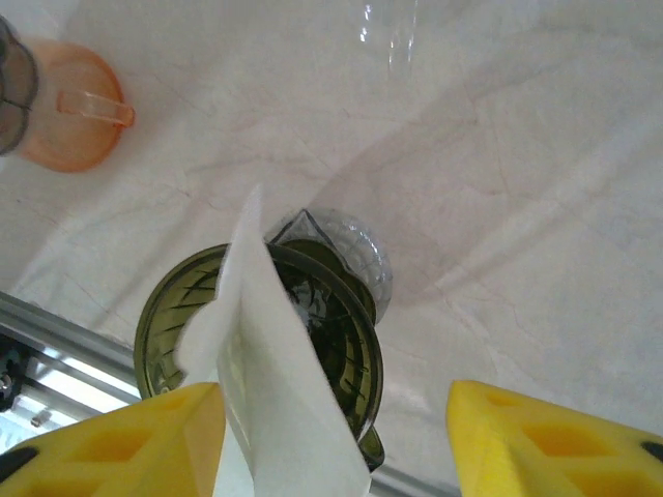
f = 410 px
> I need to know whether the orange jug is less than 600 mm from the hand's fingertips.
Yes
